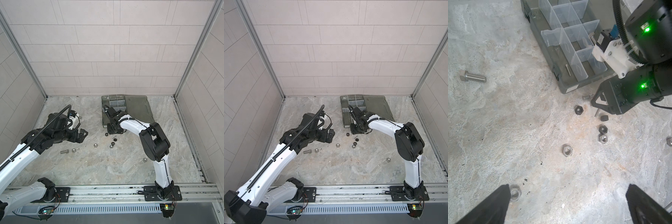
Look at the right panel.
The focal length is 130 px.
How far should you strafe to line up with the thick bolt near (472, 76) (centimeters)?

Looks like 21.9 cm left.

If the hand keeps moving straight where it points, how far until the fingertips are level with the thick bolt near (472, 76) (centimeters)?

24.3 cm.

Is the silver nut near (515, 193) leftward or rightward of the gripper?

My answer: left.

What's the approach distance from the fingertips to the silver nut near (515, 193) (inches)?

Around 4.5 in forward.

